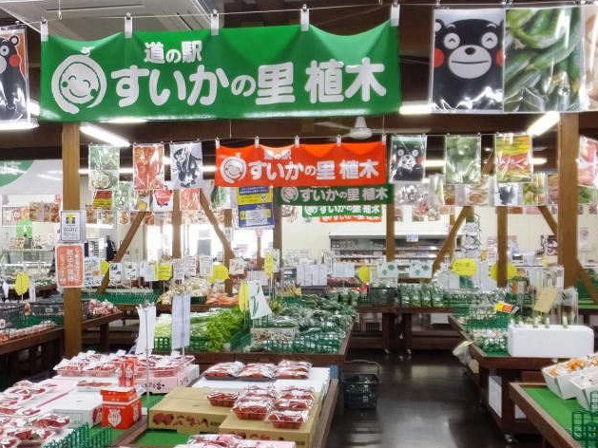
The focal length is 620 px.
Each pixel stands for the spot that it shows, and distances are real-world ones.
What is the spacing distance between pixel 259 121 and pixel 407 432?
5.73m

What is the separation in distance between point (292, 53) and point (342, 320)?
419cm

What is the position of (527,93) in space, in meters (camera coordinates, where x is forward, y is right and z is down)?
(4.68, 1.65, -0.94)

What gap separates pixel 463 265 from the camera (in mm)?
10649

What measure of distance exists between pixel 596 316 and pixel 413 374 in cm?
398

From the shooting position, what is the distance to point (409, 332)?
1083 cm

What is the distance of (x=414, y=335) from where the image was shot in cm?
1131

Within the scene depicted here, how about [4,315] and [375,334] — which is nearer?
[4,315]

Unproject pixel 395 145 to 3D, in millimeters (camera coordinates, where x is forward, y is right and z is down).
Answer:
(9540, 1433, -1172)

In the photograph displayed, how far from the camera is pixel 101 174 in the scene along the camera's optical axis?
956cm

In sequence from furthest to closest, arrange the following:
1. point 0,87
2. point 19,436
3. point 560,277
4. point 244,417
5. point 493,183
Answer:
point 493,183 → point 560,277 → point 0,87 → point 244,417 → point 19,436

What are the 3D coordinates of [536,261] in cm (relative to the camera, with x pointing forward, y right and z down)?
(1583, 589, 95)

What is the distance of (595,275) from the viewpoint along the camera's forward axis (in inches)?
515

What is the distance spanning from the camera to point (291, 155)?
9404mm

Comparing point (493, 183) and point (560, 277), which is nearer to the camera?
point (560, 277)

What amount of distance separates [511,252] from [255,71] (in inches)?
604

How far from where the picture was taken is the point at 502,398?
6159 mm

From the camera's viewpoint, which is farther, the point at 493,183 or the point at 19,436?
the point at 493,183

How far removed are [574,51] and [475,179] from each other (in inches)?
191

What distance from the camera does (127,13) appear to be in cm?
441

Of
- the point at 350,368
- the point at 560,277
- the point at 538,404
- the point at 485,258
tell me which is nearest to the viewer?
the point at 538,404

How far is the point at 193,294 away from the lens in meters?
10.8

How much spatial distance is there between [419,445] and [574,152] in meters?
3.61
